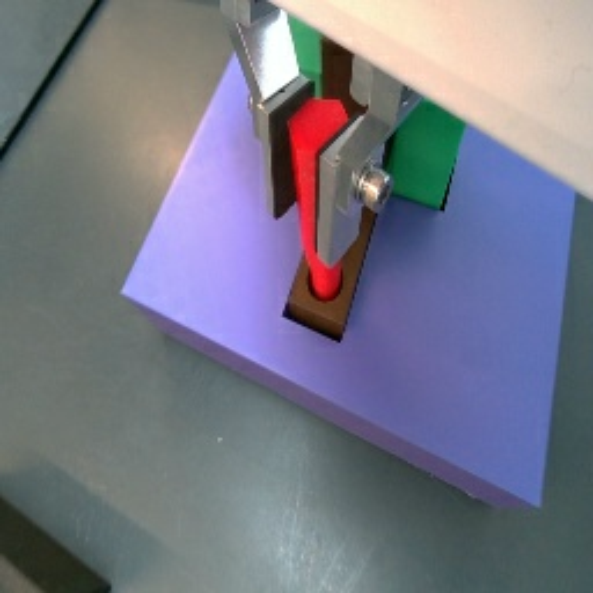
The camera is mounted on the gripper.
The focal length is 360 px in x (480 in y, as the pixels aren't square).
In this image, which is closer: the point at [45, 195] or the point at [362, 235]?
That would be the point at [362, 235].

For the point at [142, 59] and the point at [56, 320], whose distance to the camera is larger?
The point at [142, 59], by depth.

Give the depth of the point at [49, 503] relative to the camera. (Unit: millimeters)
Roughly 237 mm.

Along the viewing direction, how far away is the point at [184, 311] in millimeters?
207 mm from the camera.

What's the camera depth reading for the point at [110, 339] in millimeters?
The camera is 269 mm from the point at [110, 339].

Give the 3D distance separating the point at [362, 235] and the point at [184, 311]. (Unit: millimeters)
Around 105 mm, point to point.

